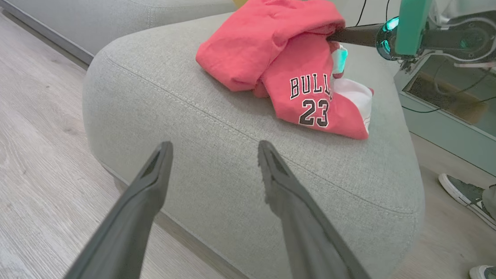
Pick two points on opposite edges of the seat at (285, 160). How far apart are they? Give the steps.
Actual span ~ 51.8 cm
Edges: (82, 110), (423, 194)
Span in pixels = sqrt((423 - 82)**2 + (194 - 110)**2) = 351 px
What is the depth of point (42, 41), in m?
0.936
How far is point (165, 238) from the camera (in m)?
0.465
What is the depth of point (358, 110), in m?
0.257
